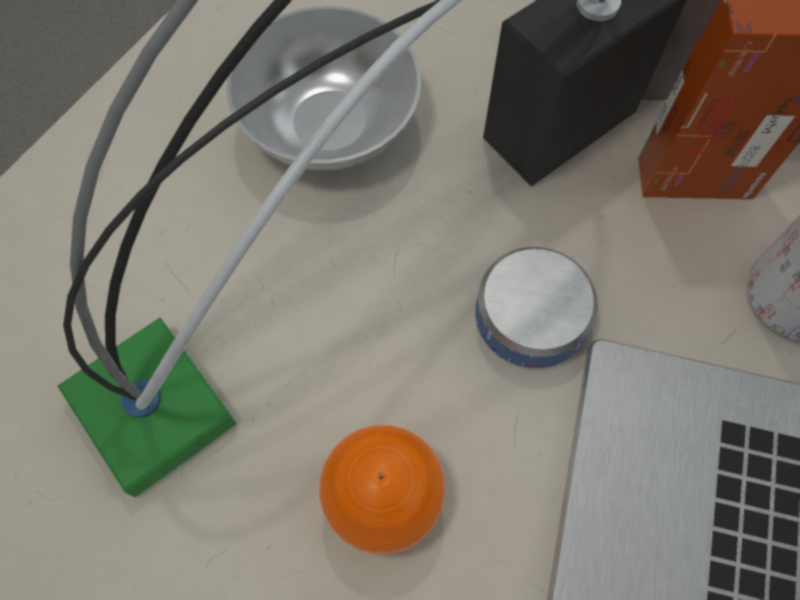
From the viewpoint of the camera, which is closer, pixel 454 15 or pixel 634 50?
pixel 634 50

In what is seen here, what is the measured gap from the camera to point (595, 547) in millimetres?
501

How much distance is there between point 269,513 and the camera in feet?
1.709

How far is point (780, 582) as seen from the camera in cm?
49.1

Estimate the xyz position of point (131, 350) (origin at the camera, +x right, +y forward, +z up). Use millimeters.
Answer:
(-188, 540, -35)

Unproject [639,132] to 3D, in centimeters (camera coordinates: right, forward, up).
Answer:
(20.0, 64.2, 14.0)

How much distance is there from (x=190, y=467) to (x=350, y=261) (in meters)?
0.191

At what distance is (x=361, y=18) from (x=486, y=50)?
0.119 metres

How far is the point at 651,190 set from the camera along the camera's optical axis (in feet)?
1.992

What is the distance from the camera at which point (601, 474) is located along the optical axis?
1.703 feet

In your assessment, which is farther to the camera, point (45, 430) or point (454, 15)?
point (454, 15)

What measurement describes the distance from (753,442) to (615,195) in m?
0.215

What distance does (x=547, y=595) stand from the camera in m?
0.500

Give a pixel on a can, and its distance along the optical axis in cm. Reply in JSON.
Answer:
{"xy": [535, 307], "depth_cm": 54.2}

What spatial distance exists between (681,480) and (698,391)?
0.214 feet

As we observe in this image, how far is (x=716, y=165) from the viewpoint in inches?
22.56

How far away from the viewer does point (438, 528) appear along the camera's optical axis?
517 mm

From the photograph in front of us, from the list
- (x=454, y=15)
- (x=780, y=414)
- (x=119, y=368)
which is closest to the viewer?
(x=119, y=368)
